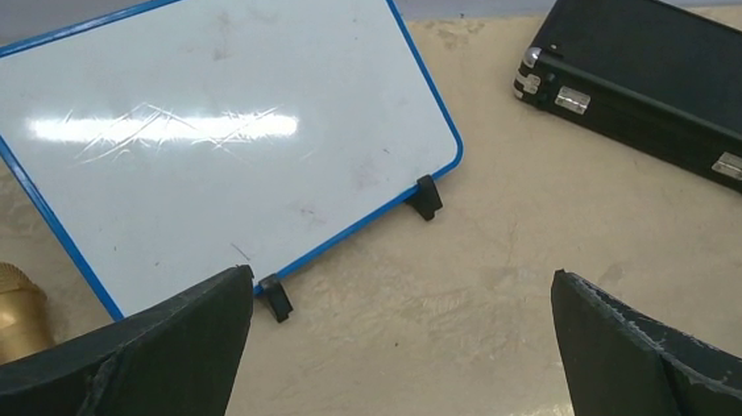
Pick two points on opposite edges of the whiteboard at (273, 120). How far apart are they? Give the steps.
True span ~ 29.7 cm
Opposite edges: (31, 196), (427, 73)
Span in pixels = sqrt((427 - 31)**2 + (196 - 73)**2) = 415 px
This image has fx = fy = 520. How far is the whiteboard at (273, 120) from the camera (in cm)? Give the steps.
Distance = focal length * true span / span in pixels = 520 * 29.7 / 415 = 37.2 cm
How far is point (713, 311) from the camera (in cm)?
43.8
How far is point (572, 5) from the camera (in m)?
0.582
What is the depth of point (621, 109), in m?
0.514
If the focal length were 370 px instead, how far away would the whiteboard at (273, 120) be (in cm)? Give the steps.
Distance = focal length * true span / span in pixels = 370 * 29.7 / 415 = 26.5 cm
